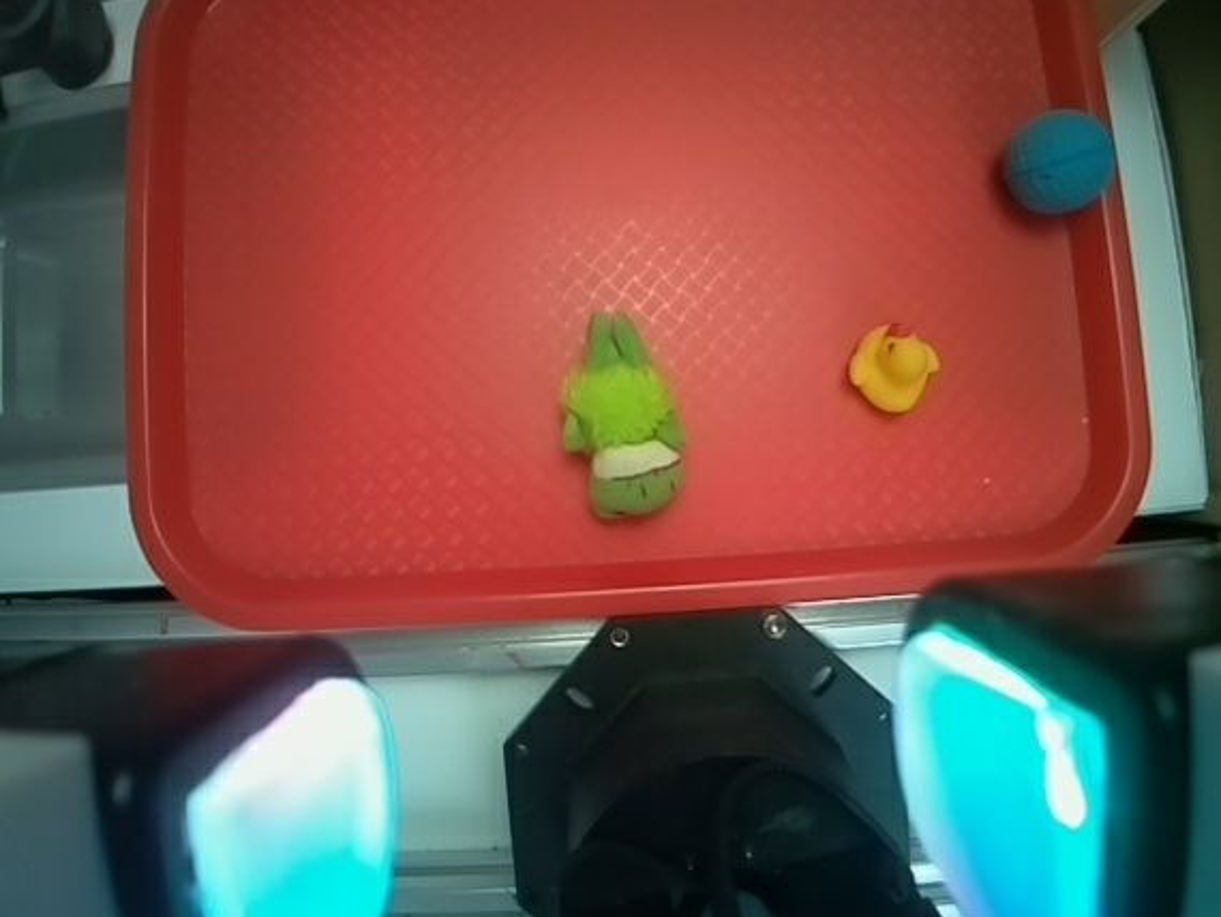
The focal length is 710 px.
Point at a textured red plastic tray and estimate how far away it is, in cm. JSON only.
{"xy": [429, 168], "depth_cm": 28.7}
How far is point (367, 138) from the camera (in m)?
0.287
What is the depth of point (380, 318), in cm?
28.3
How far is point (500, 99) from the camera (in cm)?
28.9
